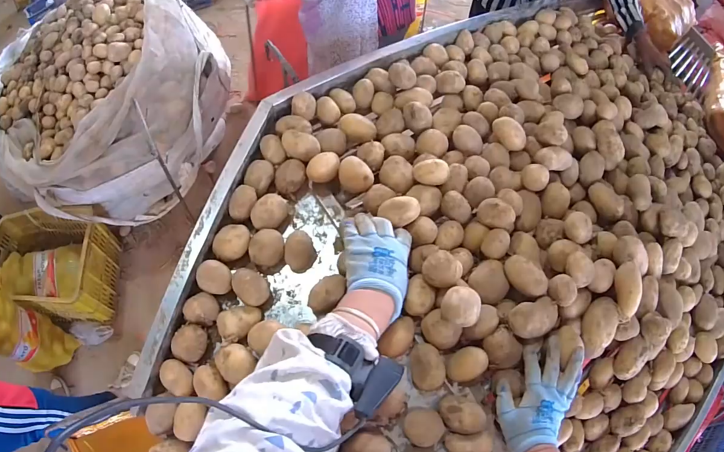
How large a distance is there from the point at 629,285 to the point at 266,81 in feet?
4.270

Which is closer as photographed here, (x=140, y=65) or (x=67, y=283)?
(x=140, y=65)

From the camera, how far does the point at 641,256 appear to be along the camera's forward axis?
0.456 metres

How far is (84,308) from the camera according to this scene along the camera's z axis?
948 mm

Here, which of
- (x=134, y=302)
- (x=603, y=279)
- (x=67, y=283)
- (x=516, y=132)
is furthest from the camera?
(x=134, y=302)

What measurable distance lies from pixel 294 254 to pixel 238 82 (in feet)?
5.053

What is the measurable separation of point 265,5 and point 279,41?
161 millimetres

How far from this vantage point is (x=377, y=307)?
0.427 metres

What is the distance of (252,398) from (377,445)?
0.694ft

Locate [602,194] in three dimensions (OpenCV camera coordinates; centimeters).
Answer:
(42.6, -5.2, 55.2)

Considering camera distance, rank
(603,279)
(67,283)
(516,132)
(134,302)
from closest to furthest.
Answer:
(603,279) < (516,132) < (67,283) < (134,302)

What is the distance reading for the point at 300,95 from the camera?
603 mm

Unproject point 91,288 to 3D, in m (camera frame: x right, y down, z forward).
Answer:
(-0.897, 0.215, 0.984)

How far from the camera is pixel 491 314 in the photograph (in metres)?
0.468

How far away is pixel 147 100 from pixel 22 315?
0.819m

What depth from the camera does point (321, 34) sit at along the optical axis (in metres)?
0.849

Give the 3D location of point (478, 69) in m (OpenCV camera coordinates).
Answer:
(0.251, -0.325, 0.703)

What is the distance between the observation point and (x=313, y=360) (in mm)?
325

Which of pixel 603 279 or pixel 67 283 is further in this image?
pixel 67 283

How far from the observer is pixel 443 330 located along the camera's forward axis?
1.524ft

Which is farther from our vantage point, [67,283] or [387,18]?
[67,283]

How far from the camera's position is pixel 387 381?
1.189 ft

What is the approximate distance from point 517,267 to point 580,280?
0.099 m
